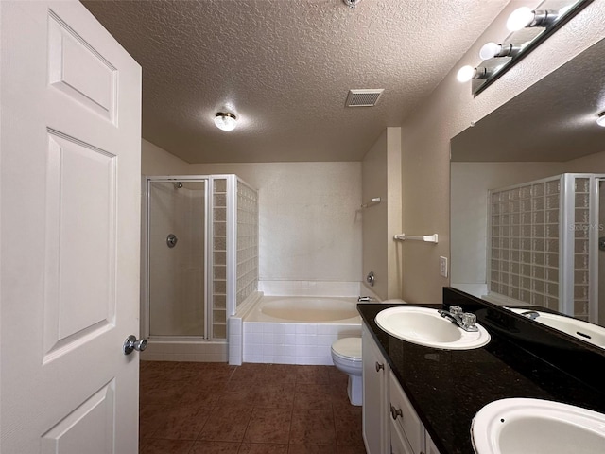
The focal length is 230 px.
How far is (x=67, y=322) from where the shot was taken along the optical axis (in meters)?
0.61

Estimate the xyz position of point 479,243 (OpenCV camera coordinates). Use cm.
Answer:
(91, 9, 118)

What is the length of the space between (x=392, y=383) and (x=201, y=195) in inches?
92.5

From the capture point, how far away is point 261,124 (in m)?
2.12

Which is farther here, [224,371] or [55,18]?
[224,371]

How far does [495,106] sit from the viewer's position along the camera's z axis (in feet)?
3.51

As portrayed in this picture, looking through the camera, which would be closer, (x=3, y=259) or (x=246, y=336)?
(x=3, y=259)

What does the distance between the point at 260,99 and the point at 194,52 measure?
529 millimetres

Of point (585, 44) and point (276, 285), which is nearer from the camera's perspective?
point (585, 44)

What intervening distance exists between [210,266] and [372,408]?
1923mm

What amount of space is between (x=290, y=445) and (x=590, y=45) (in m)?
2.21

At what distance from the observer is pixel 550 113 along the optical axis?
0.86m

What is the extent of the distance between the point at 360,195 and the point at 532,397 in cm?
277

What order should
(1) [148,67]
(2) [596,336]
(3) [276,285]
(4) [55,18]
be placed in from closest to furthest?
1. (4) [55,18]
2. (2) [596,336]
3. (1) [148,67]
4. (3) [276,285]

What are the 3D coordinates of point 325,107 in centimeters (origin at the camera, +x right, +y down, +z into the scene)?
(18, -94, 181)

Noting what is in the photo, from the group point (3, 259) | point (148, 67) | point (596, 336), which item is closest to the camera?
point (3, 259)

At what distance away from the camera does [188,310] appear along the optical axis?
2494 millimetres

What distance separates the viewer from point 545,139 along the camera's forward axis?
2.86 feet

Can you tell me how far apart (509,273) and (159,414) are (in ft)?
7.58

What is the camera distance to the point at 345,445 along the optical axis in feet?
4.50

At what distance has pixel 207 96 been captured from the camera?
167 cm

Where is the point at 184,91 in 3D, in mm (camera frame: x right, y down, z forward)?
(-825, -951, 1610)

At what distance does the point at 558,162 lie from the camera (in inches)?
32.0
